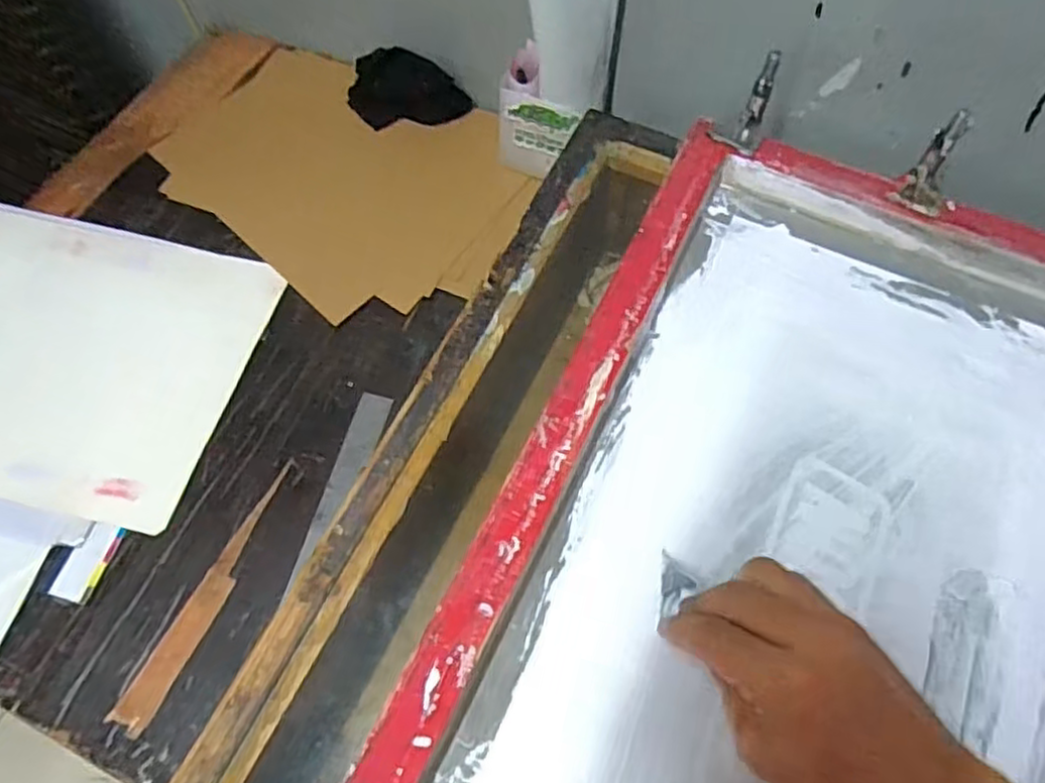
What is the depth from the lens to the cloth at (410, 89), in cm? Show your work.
Opposite edges: (350, 108), (471, 97)
Real span across the line of sight ≈ 13.5 cm
Apparent span = √((471 − 350)² + (108 − 97)²) = 121 px
Focal length ≈ 710 px
Distance = focal length × real span / apparent span = 710 × 13.5 / 121 = 79.2 cm
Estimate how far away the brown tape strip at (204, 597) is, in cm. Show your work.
Opposite edges: (293, 464), (114, 723)
Real span across the line of sight ≈ 25.3 cm
Apparent span = √((293 − 114)² + (723 − 464)²) = 315 px
Distance = focal length × real span / apparent span = 710 × 25.3 / 315 = 57.0 cm
